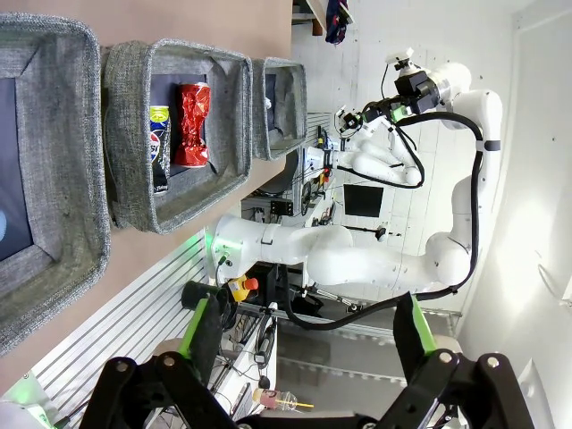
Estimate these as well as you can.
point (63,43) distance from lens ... 0.19 metres
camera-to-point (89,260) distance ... 0.26 metres
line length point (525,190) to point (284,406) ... 2.77 metres
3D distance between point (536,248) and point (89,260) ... 2.94 metres
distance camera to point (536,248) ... 2.13 metres
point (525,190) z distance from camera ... 2.44 metres
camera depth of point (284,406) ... 1.16 metres
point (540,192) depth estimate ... 2.15 metres
